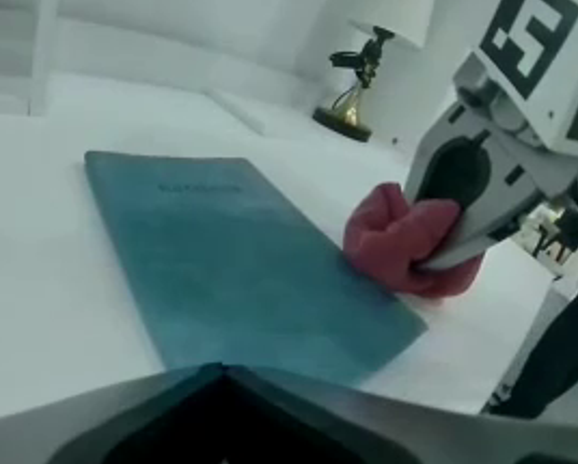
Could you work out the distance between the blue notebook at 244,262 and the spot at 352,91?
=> Roughly 0.563 m.
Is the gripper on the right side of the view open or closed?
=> It looks closed on some reddish cloth.
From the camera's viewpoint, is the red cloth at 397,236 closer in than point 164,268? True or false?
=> False.
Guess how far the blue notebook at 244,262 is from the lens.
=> Looks like 0.181 m.
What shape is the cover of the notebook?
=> Rectangular
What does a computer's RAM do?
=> Temporarily holds data in use
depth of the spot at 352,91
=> It's about 0.631 m away.
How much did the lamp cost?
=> I can't tell the lamp's price from a photo.
